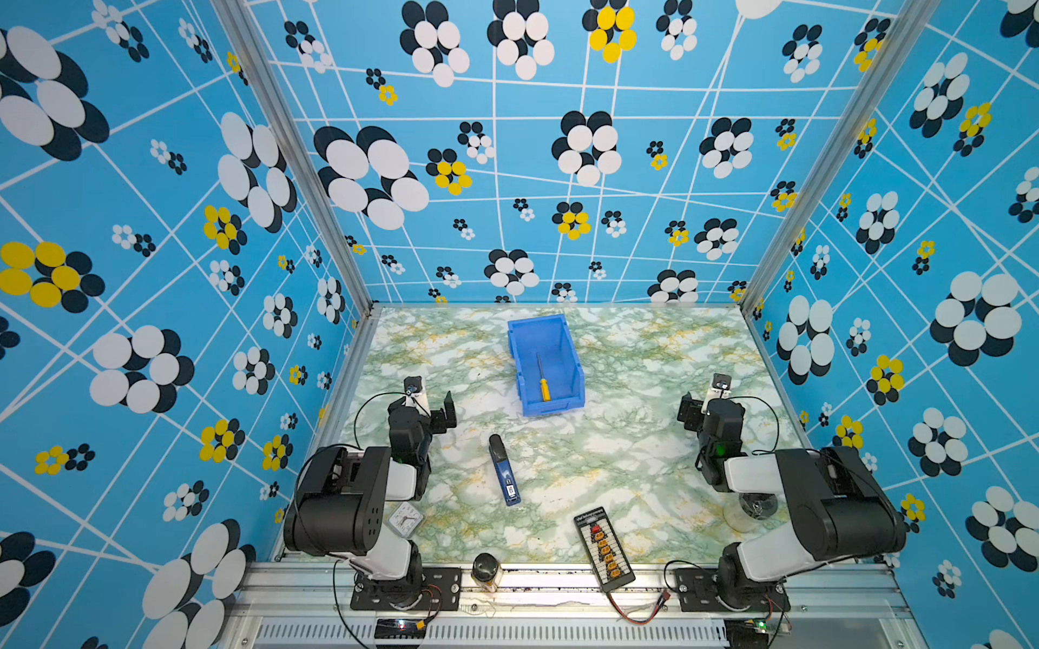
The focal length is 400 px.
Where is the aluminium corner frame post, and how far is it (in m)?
(234, 14), 0.690 m
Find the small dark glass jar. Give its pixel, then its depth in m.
(486, 569), 0.678 m
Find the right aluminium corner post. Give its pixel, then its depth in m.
(915, 16), 0.687 m
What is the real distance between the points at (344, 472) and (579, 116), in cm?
81.7
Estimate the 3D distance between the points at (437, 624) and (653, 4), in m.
1.183
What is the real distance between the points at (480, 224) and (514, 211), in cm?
10.0
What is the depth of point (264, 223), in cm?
81.4
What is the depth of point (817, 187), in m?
0.924
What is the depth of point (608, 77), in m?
0.798
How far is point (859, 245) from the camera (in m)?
0.840
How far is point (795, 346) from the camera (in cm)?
104.7
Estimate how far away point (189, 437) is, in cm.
64.0
